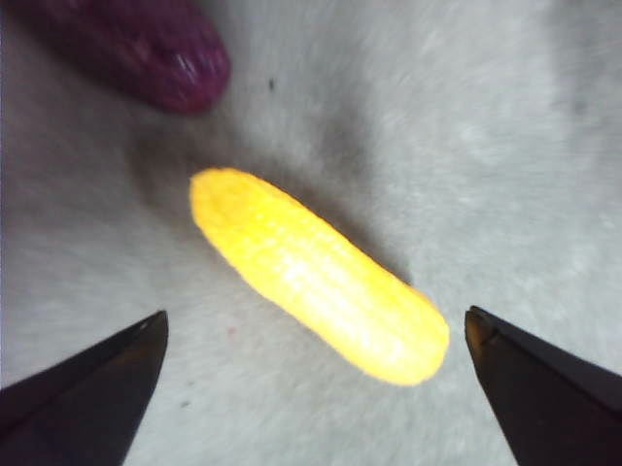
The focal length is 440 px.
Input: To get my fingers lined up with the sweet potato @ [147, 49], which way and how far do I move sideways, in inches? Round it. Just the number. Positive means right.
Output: -2
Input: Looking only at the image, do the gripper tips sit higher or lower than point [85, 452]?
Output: higher
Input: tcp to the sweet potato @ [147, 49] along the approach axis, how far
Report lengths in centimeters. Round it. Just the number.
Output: 4
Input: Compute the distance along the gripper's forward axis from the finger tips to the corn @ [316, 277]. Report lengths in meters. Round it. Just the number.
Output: 0.04
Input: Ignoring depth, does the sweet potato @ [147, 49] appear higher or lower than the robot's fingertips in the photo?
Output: higher
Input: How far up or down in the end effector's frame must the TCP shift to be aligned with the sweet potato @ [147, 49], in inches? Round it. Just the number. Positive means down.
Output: -3
